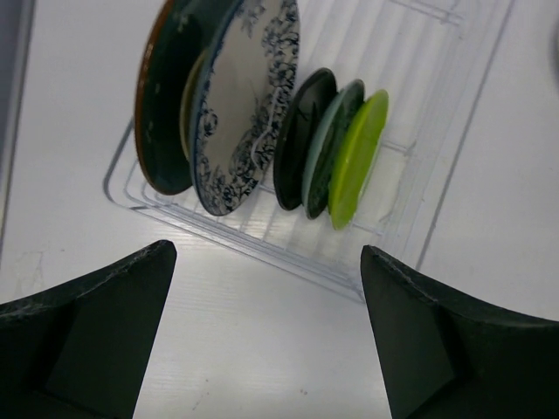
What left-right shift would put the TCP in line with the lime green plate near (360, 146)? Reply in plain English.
I'd say 7.7 cm to the right.
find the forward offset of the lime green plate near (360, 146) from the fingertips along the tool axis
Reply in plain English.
That'd be 16.0 cm.
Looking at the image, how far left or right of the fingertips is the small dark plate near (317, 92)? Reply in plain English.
From here, 4.0 cm to the right.
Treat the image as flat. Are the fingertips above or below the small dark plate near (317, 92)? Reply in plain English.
In the image, the fingertips are below the small dark plate near (317, 92).
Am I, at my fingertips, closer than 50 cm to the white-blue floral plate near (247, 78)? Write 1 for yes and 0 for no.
1
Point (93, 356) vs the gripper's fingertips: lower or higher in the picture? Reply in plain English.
Point (93, 356) is lower in the picture.
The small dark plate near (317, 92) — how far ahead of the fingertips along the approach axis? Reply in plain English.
About 20.7 cm, forward only.
